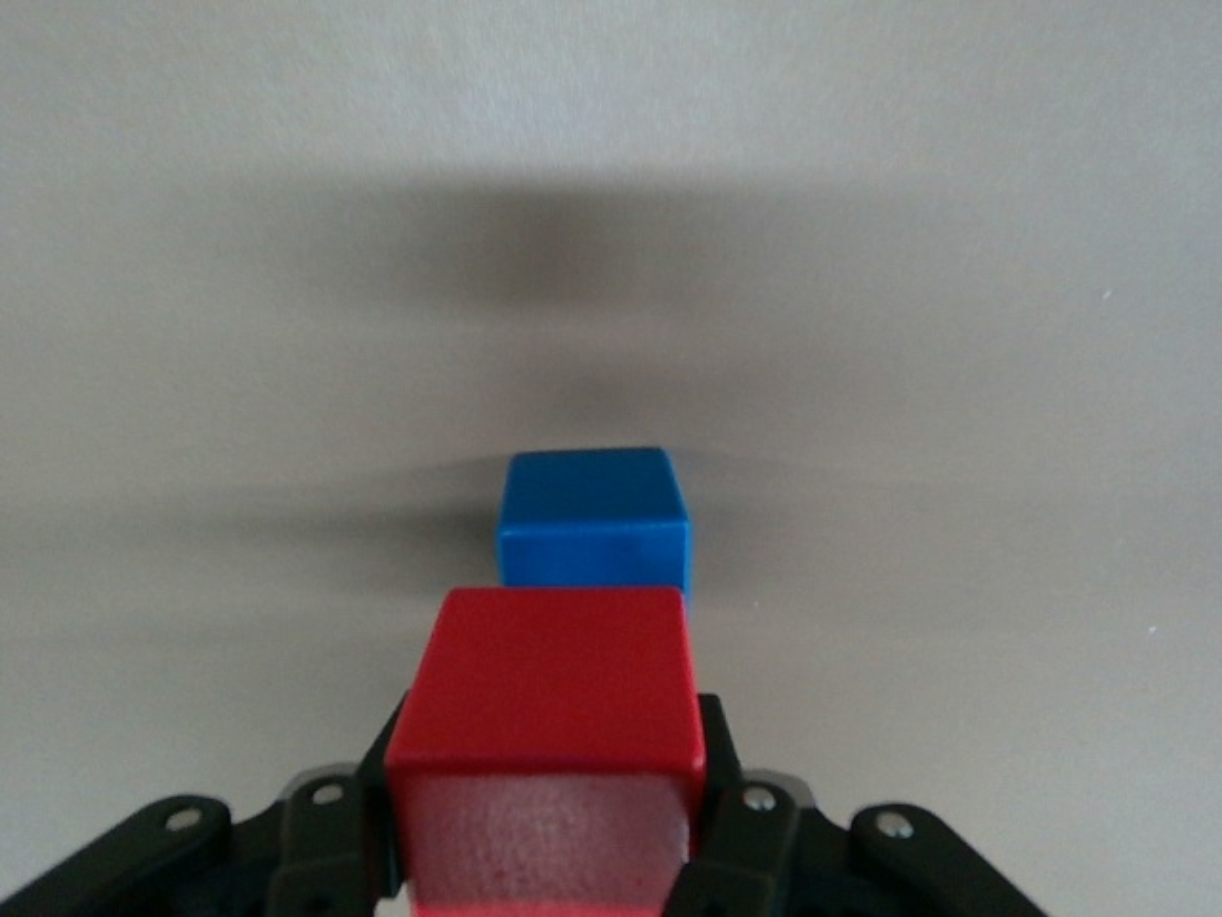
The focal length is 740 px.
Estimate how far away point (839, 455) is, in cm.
23.7
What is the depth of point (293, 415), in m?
0.222
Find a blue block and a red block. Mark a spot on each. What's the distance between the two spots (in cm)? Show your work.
Blue block: at (592, 516), depth ≈ 19.4 cm
Red block: at (545, 755), depth ≈ 12.0 cm
Difference in the image plane ≈ 3.4 cm
Depth difference = 19.4 − 12.0 = 7.4 cm
Distance = √(difference in the image plane² + depth difference²) = √(3.4² + 7.4²) = 8.1 cm
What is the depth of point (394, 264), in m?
0.207
